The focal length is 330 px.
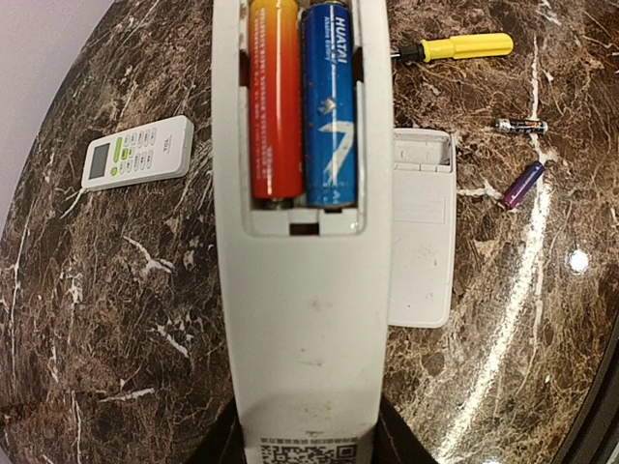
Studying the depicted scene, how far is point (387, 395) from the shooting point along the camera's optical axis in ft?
0.661

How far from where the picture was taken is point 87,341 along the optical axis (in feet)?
0.923

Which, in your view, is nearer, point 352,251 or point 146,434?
point 352,251

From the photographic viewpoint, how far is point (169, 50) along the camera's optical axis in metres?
0.315

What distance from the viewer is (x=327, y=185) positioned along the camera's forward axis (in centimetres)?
6.1

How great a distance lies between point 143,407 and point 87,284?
0.137 m

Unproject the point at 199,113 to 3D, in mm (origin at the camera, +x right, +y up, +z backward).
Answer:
(-93, 110, -283)

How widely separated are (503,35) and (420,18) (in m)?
0.076

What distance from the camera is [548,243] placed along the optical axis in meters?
0.187

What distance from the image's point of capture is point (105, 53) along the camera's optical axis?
0.357 metres

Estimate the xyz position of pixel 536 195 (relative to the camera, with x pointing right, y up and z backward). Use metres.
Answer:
(0.167, 0.027, -0.194)

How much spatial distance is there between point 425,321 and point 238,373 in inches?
5.94

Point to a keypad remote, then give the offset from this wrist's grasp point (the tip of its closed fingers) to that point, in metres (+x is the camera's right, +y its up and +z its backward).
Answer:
(135, 153), offset (-0.156, 0.128, -0.185)

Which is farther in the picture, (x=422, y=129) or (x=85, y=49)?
(x=85, y=49)

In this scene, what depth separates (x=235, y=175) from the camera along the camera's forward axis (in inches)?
2.40

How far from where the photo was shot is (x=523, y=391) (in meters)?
0.175

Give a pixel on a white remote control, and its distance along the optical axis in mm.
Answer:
(305,290), 65 mm

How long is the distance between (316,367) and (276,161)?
4.4 centimetres

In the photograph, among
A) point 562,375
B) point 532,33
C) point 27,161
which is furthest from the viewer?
point 27,161
